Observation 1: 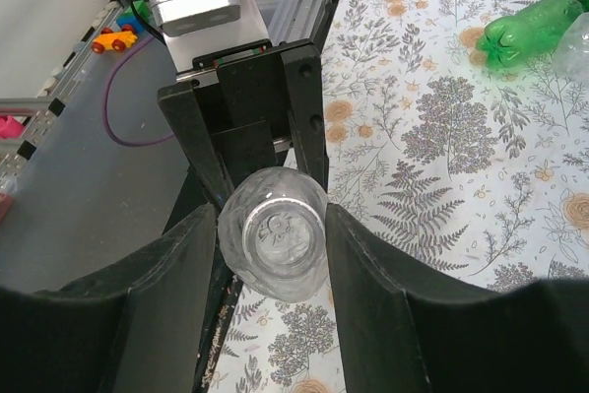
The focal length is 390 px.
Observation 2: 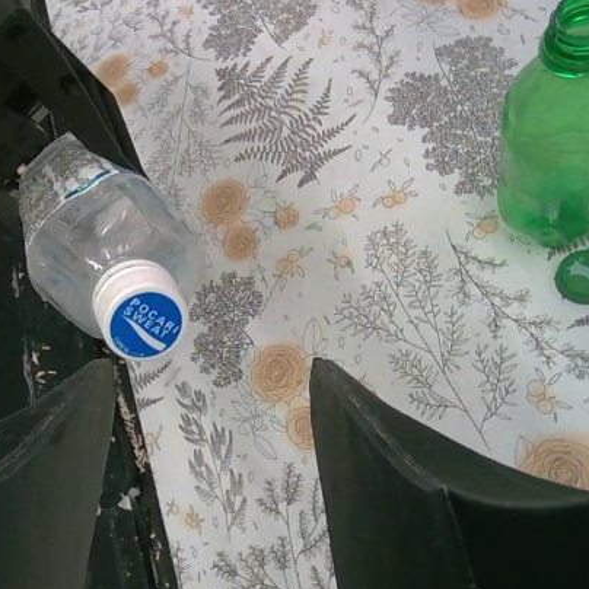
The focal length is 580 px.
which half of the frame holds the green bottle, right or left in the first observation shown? right
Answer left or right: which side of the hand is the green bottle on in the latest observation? right
